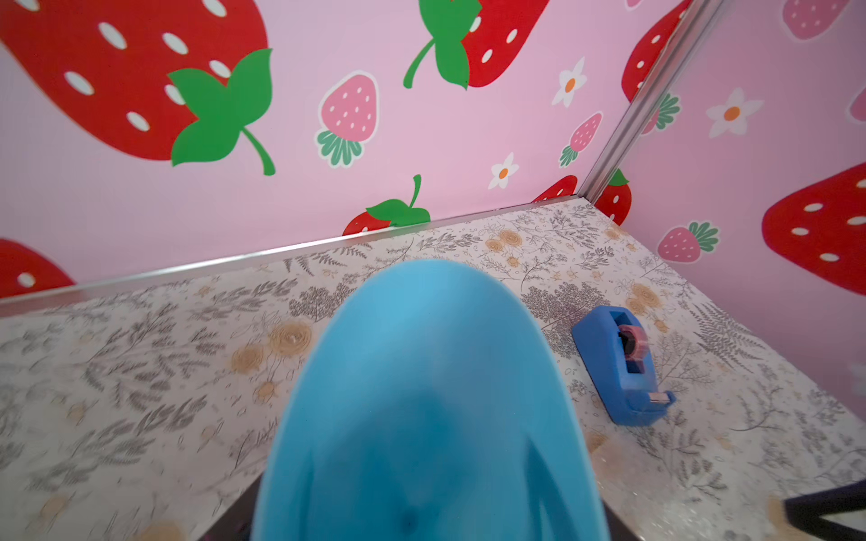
the darker blue tape dispenser at (623, 365) distance to camera (millimeters):
306
the darker blue tape dispenser at (623, 365) grasp width (millimeters):
65
